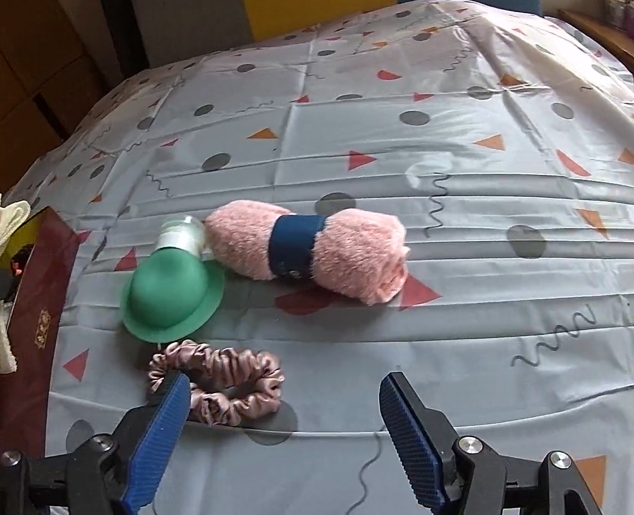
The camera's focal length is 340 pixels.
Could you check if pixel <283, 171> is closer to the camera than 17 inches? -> Yes
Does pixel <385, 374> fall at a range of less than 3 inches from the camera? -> No
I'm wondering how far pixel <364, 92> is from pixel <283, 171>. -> 6.6 inches
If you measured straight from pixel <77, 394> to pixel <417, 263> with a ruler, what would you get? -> 9.9 inches
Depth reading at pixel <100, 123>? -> 20.4 inches
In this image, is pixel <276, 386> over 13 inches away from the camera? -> No
